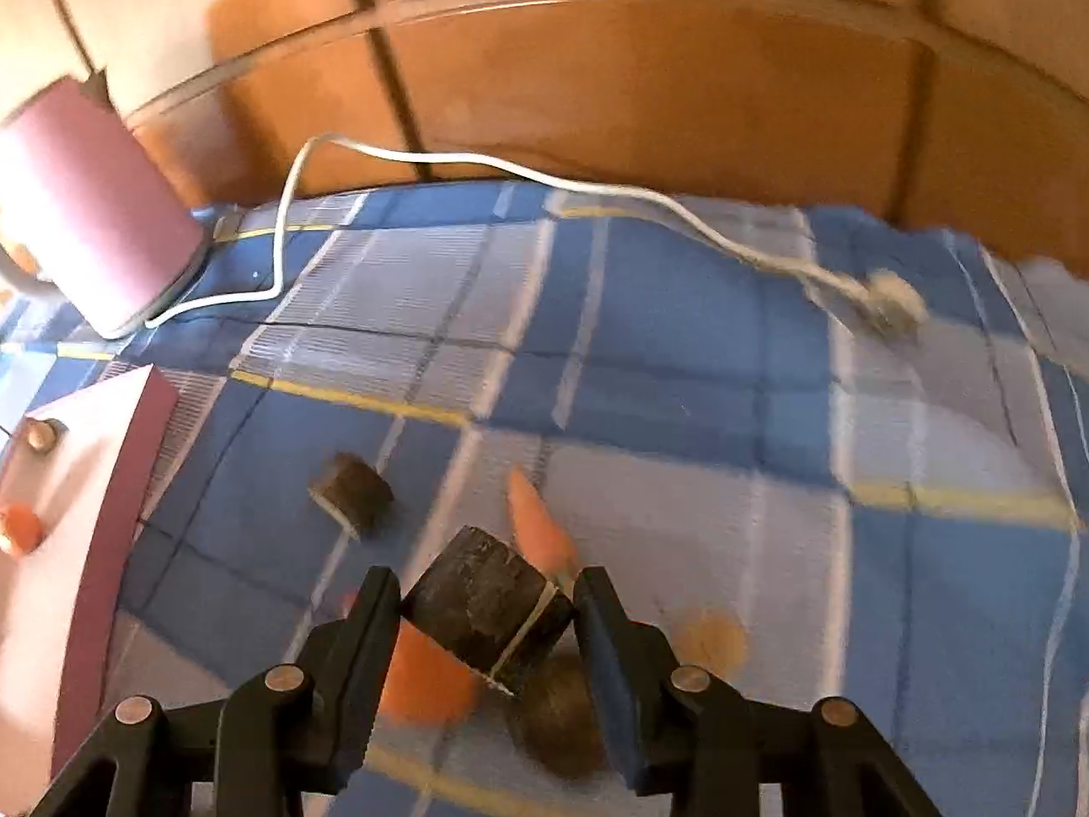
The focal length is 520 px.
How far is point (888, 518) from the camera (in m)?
0.170
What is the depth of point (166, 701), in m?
0.187
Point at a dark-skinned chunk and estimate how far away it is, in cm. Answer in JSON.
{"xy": [493, 616], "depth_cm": 10.1}
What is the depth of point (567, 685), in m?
0.148
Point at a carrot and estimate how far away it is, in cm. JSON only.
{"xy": [539, 519], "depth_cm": 19.7}
